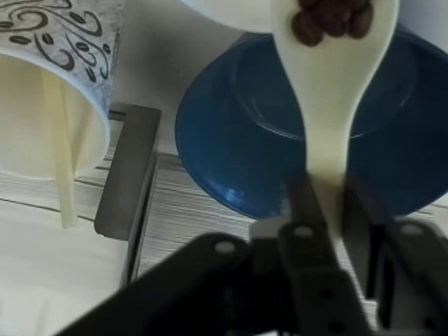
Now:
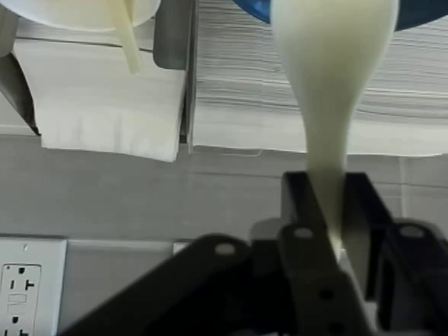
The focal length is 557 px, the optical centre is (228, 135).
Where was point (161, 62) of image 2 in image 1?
[102, 230]
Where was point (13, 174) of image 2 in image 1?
out of view
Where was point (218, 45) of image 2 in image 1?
[169, 226]
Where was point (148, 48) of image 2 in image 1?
[90, 217]
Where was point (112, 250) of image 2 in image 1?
out of view
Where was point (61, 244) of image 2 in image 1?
out of view
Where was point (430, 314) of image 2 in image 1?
on the gripper
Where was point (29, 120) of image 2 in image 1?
out of view
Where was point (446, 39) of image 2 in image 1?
hidden
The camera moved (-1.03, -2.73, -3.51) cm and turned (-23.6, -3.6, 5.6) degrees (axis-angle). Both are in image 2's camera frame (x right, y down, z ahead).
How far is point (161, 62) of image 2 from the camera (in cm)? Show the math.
Same point in image 1: (102, 230)
Lens distortion: small
With the camera's turn undone = (102, 230) rotated by (23.6, 3.6, -5.6) degrees = (136, 8)
Parallax in y = 8 - 62 = -54 px
Pixels from centre = 8 - 135 = -127 px
Depth = (focal length * move down - pixels from centre * move ahead) / parallax = (557 * (-2.73) - (-127) * (-3.51)) / (-54) = (-1520.61 - 445.77) / (-54) = -1966.38 / (-54) = 36.4 cm
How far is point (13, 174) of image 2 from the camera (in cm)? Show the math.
Same point in image 1: out of view, so can't triangulate
Depth ~ 50.4 cm
